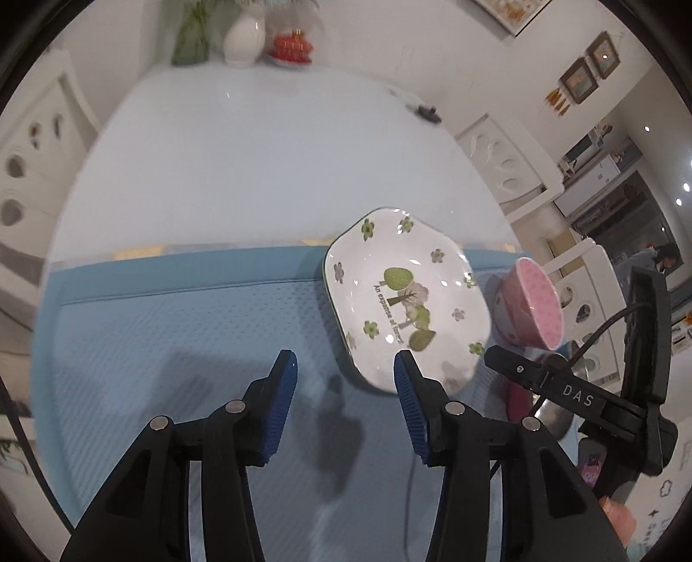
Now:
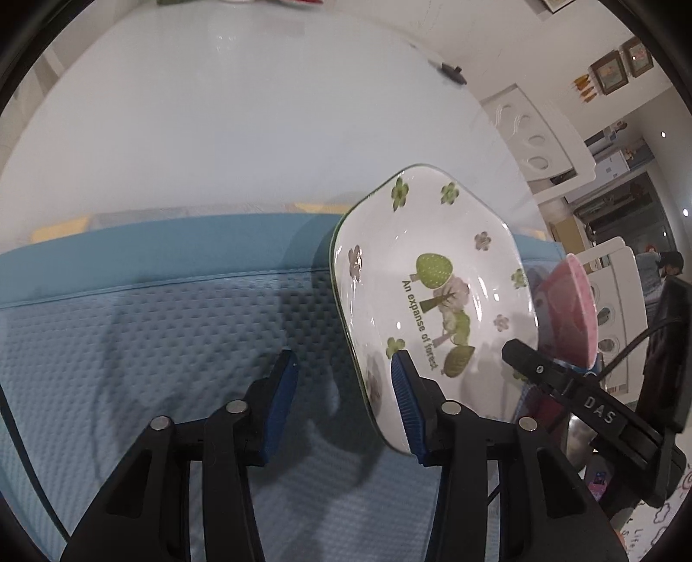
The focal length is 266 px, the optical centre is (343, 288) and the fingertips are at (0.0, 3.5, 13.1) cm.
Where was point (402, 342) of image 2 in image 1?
[375, 324]
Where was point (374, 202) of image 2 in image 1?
[349, 236]
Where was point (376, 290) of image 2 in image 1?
[354, 291]
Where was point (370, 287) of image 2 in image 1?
[350, 288]
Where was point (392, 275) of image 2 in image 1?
[365, 281]
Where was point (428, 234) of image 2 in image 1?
[392, 254]
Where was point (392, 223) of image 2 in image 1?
[364, 248]
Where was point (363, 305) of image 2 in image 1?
[346, 298]
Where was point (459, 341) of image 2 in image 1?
[420, 326]
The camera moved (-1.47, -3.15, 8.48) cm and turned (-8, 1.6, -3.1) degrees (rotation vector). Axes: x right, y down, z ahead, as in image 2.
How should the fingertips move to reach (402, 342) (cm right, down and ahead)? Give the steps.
Match in image 1: (375, 324)
Lens distortion: small
Without the rotation = (375, 324) rotated by (8, -1.6, 3.1) degrees = (366, 288)
Parallax in y = 288 - 342 = -54 px
Pixels from centre = 288 - 288 = 0 px
Depth = (focal length · move down - pixels from centre · move ahead) / parallax = (266 · (-3.15) - 0 · 8.48) / (-54) = (-837.9 - 0) / (-54) = -837.9 / (-54) = 15.5 cm
Right of the camera ≈ 3.6 cm
Down from the camera ≈ 3.3 cm
Offset = (right, down, depth) - fingertips = (3.6, 3.3, 15.5) - (0.0, 3.5, 13.1) = (3.6, -0.2, 2.4) cm
If I closed now, would that point be between the fingertips? no
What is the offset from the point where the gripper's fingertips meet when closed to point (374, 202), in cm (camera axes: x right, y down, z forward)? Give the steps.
Match in image 1: (349, 236)
Lens distortion: too large to triangulate
Depth ≈ 14.2 cm
Right of the camera ≈ 1.8 cm
Down from the camera ≈ -4.7 cm
Offset = (right, down, depth) - fingertips = (1.8, -4.7, 14.2) - (0.0, 3.5, 13.1) = (1.8, -8.2, 1.1) cm
If I closed now, would that point be between the fingertips? no
